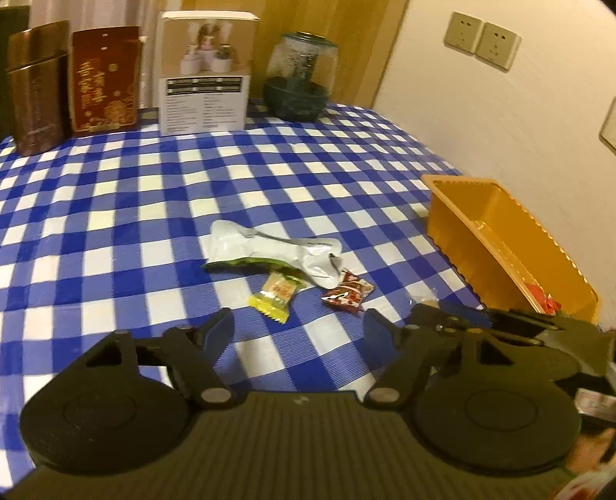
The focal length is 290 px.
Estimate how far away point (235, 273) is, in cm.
23.2
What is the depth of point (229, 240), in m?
0.24
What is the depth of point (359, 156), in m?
0.45
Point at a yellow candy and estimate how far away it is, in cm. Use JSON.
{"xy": [278, 294], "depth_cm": 21.5}
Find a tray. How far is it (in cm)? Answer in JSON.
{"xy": [462, 215], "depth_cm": 25.5}
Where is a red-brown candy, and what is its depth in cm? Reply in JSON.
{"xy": [349, 294], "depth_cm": 22.2}
